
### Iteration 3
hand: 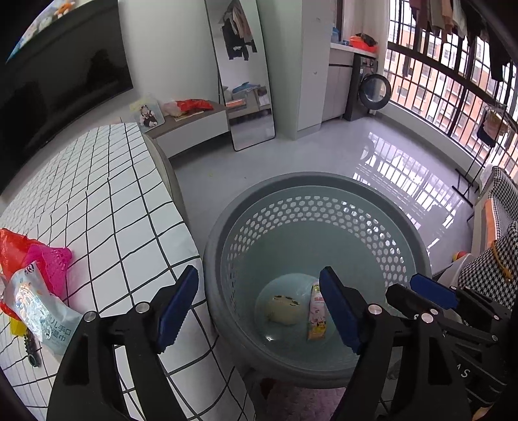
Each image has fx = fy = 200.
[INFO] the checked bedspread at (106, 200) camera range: 0.213 meters.
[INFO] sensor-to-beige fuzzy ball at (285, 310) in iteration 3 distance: 0.380 meters.

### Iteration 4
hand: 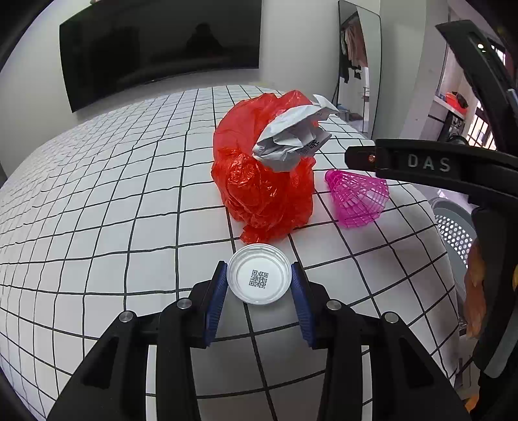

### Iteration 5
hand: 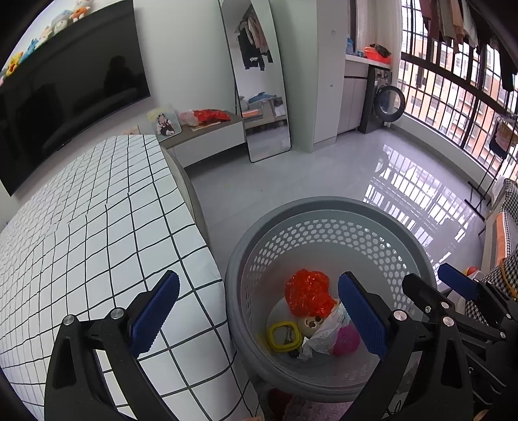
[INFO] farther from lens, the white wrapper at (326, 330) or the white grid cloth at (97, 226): The white wrapper.
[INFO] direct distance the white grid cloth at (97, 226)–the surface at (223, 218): 0.972 meters.
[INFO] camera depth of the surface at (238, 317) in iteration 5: 0.168 meters.
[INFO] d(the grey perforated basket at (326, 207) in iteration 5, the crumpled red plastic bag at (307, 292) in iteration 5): 0.168 meters.
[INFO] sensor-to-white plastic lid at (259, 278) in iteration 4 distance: 0.125 meters.
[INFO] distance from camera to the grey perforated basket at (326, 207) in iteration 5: 0.280 meters.
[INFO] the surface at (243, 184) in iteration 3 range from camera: 1.290 meters.
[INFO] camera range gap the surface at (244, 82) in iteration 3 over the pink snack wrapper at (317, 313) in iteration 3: 0.910 meters.
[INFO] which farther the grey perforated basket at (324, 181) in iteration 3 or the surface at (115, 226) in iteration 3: The grey perforated basket at (324, 181) in iteration 3.
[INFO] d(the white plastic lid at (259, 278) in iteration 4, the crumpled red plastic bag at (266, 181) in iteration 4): 0.062 meters.
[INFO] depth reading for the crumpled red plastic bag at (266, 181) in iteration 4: 0.106 meters.
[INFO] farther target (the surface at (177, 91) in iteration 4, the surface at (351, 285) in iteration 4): The surface at (177, 91) in iteration 4.
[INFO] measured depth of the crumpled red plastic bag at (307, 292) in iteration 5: 0.343 meters.
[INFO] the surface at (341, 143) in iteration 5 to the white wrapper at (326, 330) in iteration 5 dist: 1.873 meters.
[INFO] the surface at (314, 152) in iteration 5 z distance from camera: 1.655 meters.
